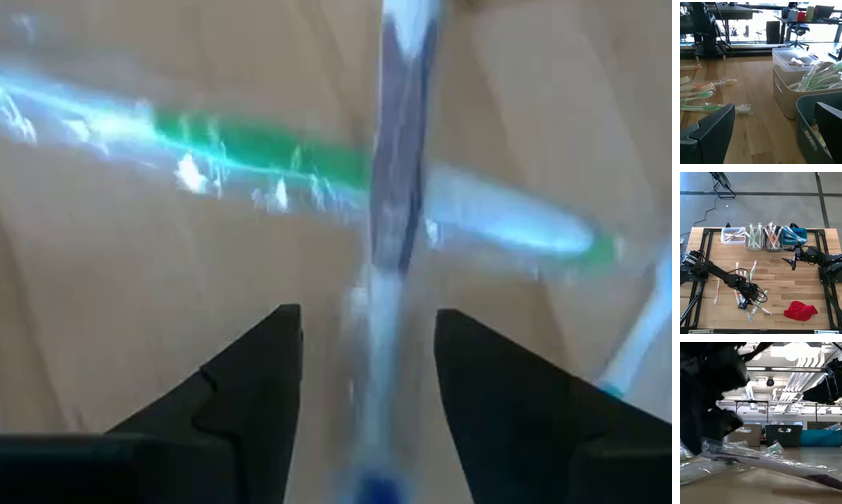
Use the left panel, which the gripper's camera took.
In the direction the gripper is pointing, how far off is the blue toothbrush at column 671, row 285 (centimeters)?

4.2 cm.

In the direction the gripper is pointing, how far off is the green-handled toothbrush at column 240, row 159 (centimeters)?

2.0 cm.

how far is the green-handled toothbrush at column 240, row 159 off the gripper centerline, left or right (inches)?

1.1 in left.

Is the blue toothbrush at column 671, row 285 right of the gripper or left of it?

Right.

